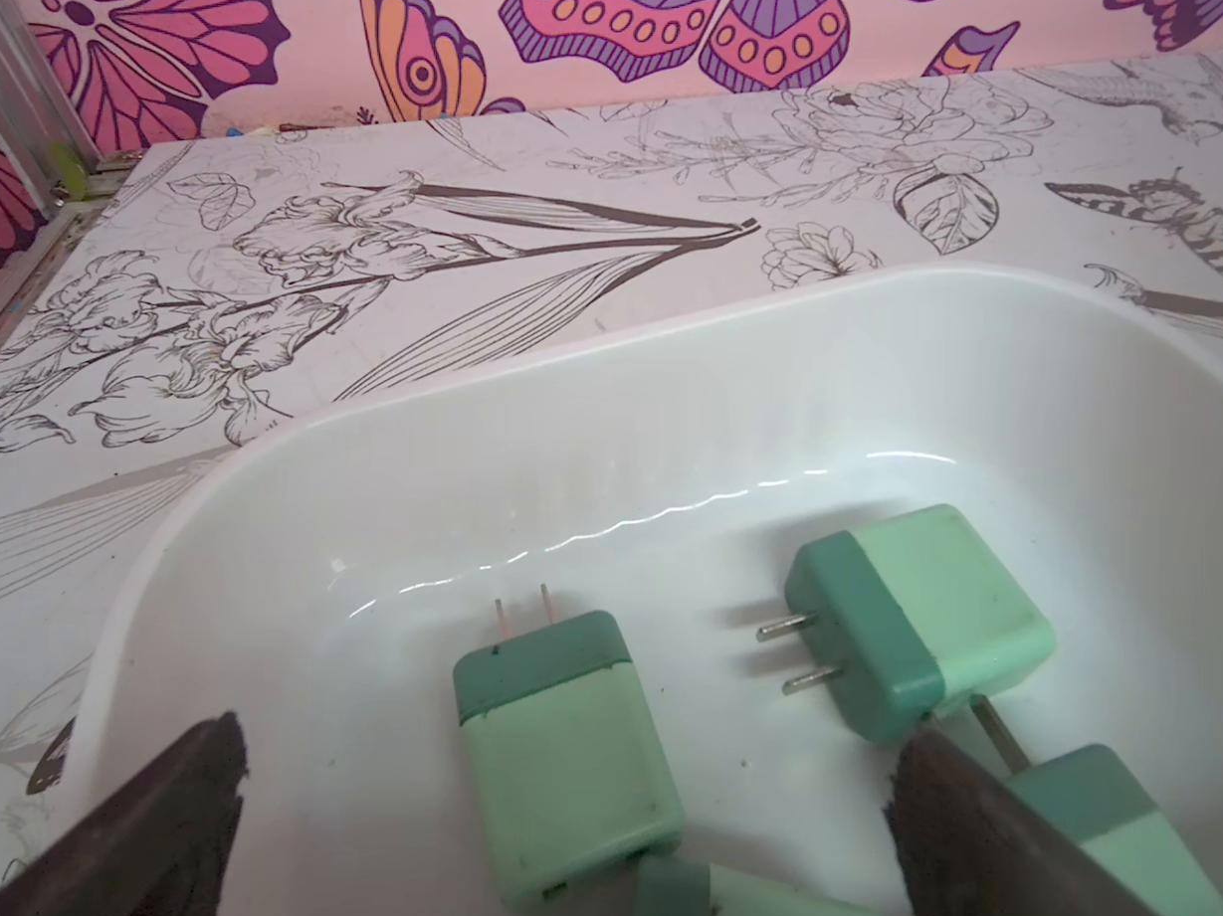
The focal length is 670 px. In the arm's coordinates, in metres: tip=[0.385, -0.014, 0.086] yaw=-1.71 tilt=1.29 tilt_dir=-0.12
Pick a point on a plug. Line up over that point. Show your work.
Plug: at (915, 617)
Going straight down, the gripper lands at: (587, 869)
Gap right in the picture ≈ 0.078 m
Gap up in the picture ≈ 0.044 m
Picture right, in the arm's axes = (cos(yaw), sin(yaw)) = (cos(-1.71), sin(-1.71)) = (-0.139, -0.990)
Picture up, in the arm's axes = (-sin(yaw), cos(yaw)) = (0.990, -0.139)
Move = gap right × picture right + gap up × picture up = 0.078 × (-0.139, -0.990) + 0.044 × (0.990, -0.139) = (0.033, -0.083) m
Goal = tip + move = (0.385, -0.014) + (0.033, -0.083) = (0.418, -0.097) m
Distance to move = √(0.033² + (-0.083)²) = 0.089 m
Lined up already (within 0.02 m)? 0.089 ≥ 0.02, so no
